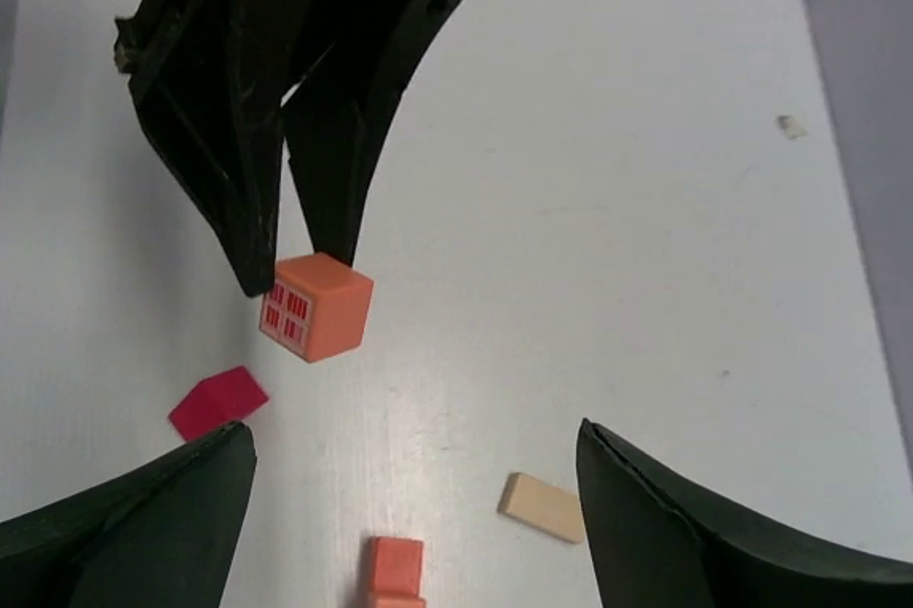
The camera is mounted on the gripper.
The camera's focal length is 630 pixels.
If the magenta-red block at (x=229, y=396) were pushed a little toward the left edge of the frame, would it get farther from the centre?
yes
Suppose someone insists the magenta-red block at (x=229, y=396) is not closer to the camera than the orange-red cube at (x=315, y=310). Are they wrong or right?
right
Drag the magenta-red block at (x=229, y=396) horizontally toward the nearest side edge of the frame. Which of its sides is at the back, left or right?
right
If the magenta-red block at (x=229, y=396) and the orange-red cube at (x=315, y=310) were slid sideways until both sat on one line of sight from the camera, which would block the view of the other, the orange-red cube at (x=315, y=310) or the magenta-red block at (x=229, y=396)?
the orange-red cube
